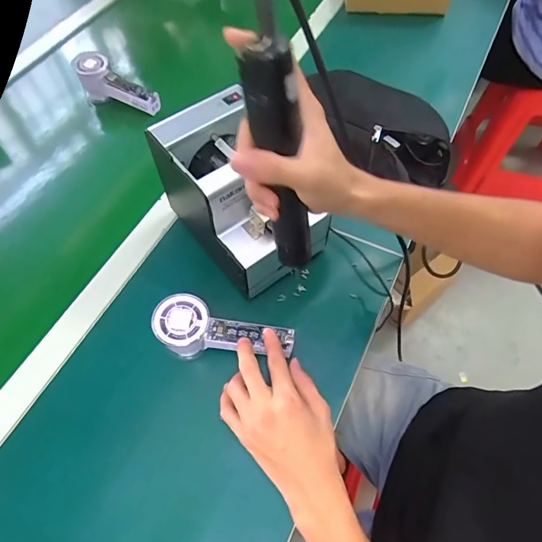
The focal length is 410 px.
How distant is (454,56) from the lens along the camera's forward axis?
0.86 metres

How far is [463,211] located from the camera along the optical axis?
360 mm

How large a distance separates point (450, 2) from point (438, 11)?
0.089 feet

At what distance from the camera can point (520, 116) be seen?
1.23 m

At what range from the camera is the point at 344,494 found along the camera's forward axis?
0.35m

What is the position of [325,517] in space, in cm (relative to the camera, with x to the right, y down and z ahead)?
(4.6, 20.8, 34.4)

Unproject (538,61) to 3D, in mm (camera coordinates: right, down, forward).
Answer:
(713, -560, 1087)

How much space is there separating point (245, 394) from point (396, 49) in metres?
0.80

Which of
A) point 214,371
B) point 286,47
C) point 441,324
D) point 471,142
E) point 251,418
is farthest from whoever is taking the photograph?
point 471,142

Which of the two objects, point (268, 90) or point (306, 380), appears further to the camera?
point (306, 380)

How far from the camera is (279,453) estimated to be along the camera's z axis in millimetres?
364

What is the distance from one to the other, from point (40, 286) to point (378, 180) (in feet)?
2.18

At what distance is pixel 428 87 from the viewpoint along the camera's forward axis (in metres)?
0.93

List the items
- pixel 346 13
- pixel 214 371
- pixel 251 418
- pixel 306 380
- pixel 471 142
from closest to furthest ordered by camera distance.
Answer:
1. pixel 251 418
2. pixel 306 380
3. pixel 214 371
4. pixel 346 13
5. pixel 471 142

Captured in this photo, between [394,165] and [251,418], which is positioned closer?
[251,418]

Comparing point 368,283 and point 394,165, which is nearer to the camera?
point 368,283

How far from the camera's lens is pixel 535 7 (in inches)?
39.37

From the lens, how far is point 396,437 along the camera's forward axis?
1.905 ft

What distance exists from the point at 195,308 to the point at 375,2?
788 mm

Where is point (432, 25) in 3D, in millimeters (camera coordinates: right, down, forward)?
(332, -503, 834)

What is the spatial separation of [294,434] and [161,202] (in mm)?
371

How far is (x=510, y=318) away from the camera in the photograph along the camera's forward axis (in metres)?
1.27

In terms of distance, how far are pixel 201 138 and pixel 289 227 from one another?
169mm
